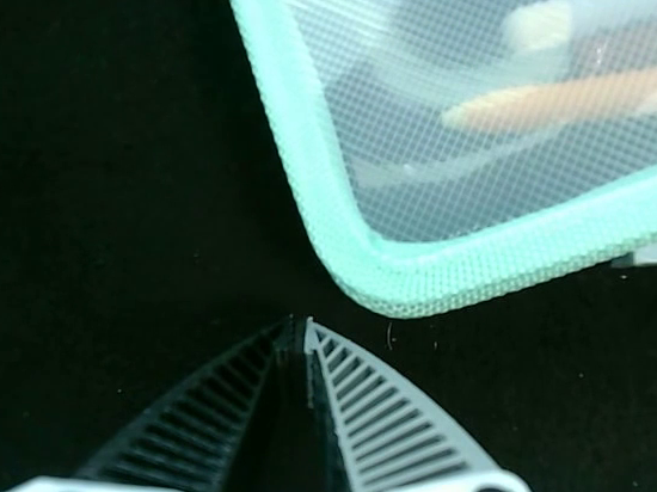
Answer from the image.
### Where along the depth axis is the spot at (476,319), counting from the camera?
Approximately 15.0 cm

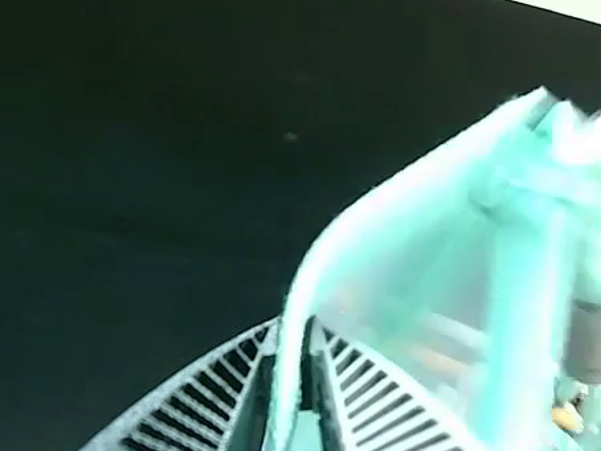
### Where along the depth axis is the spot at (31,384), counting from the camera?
Approximately 26.3 cm

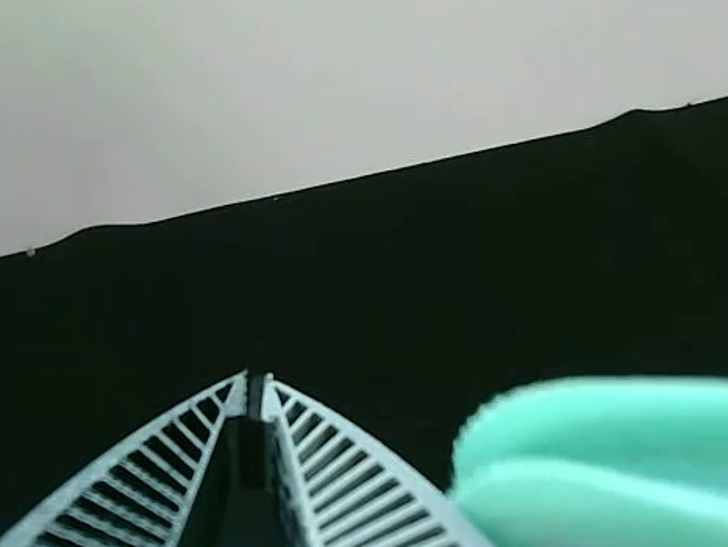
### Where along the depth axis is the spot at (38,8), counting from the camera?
Approximately 39.3 cm

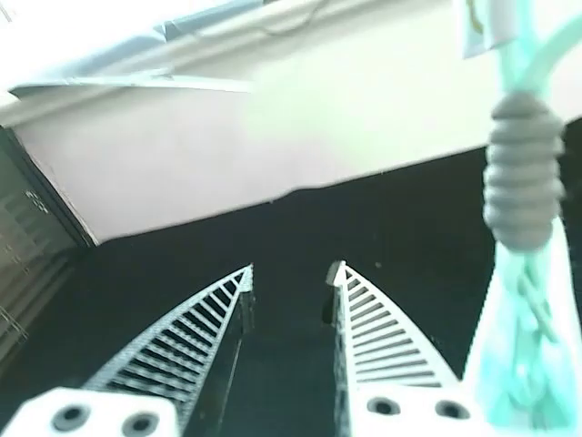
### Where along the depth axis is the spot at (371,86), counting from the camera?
Approximately 54.3 cm

